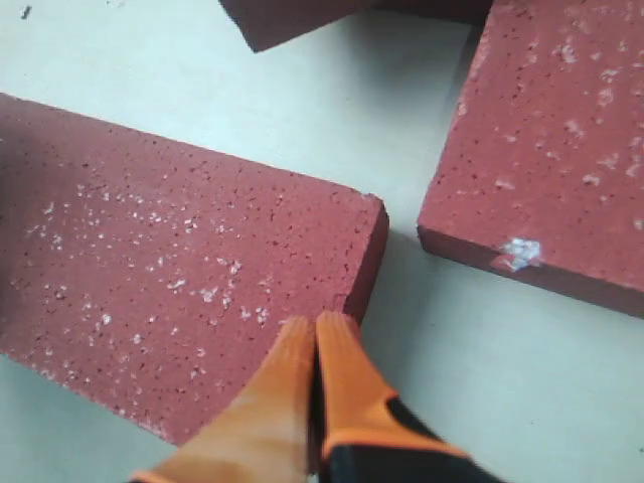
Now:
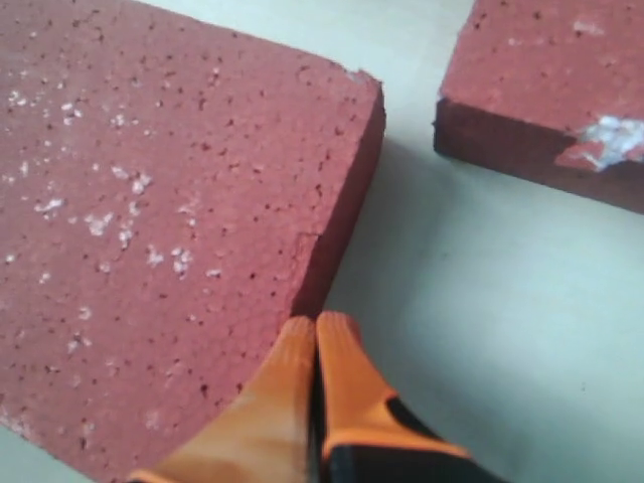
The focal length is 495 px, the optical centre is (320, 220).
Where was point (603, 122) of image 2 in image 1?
[514, 242]
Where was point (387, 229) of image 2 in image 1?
[391, 305]
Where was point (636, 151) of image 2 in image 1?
[534, 260]
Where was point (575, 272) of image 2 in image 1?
[520, 335]
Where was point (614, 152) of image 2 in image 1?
[523, 260]
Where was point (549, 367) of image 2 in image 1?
[505, 403]
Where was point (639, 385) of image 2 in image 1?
[567, 416]
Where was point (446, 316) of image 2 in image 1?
[433, 366]
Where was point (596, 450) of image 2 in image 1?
[539, 462]
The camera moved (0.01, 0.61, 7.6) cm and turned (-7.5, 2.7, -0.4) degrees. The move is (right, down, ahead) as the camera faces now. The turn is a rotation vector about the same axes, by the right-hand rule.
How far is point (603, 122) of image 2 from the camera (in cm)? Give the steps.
Match in image 1: (514, 242)
Lens distortion: small
With the camera's turn undone = (514, 242) rotated by (7.5, -2.7, 0.4) degrees = (488, 179)
Parallax in x = 488 - 603 = -115 px
Pixels from centre = 488 - 320 = 168 px
Depth = (focal length × move right - pixels from centre × move ahead) / parallax = (495 × 0.01 - 168 × 7.6) / (-115) = (4.95 - 1276.8) / (-115) = -1271.85 / (-115) = 11.1 cm
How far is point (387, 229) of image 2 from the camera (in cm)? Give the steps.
Match in image 1: (391, 305)
Lens distortion: small
With the camera's turn undone = (391, 305) rotated by (7.5, -2.7, 0.4) degrees = (366, 239)
Parallax in x = 366 - 387 = -21 px
Pixels from centre = 366 - 320 = 46 px
Depth = (focal length × move right - pixels from centre × move ahead) / parallax = (495 × 0.01 - 46 × 7.6) / (-21) = (4.95 - 349.6) / (-21) = -344.65 / (-21) = 16.4 cm
